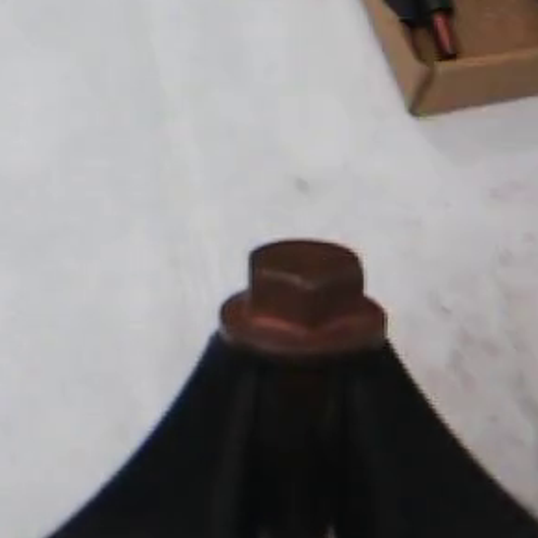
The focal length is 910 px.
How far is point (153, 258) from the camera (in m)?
0.38
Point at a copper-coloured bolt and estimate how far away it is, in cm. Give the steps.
Position in the image: (305, 305)
Opposite edges: (230, 298), (366, 298)
Apparent size = 366 - 230 = 136 px
Physical size ~ 1.7 cm
Distance = focal length * physical size / apparent size = 910 * 1.7 / 136 = 11.4 cm
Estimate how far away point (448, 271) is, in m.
0.39
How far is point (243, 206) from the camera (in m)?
0.40
